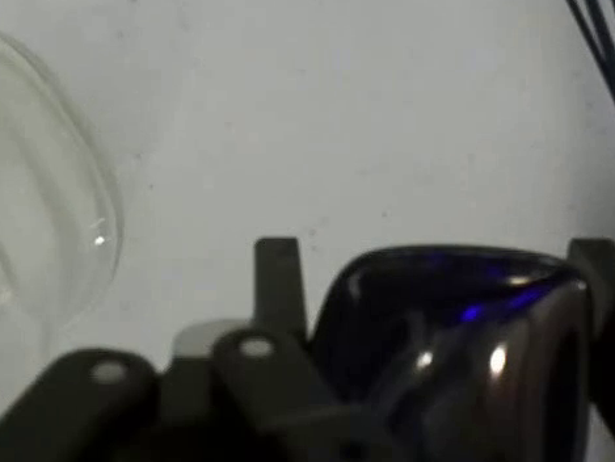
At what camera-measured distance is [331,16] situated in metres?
0.24

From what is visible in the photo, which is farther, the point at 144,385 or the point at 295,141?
the point at 295,141

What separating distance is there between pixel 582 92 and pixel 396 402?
0.12m

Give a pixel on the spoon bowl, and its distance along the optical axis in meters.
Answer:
(462, 382), 0.152 meters

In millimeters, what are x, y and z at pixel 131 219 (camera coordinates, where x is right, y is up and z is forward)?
(-46, 3, 251)

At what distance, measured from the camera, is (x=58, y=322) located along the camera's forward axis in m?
0.25

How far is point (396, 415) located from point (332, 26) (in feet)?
0.39

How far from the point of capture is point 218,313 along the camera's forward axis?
0.844 feet

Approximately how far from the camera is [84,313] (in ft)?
0.84

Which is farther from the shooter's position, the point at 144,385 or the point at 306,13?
the point at 306,13

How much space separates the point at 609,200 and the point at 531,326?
109 millimetres

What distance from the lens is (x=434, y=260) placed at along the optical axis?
0.16m

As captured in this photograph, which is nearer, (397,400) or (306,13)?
(397,400)

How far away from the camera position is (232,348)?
0.407 ft

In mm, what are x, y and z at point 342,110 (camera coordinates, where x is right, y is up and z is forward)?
(9, 31, 245)

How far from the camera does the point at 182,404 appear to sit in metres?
0.12

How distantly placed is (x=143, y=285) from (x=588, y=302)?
0.13 m

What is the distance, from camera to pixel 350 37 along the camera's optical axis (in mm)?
240
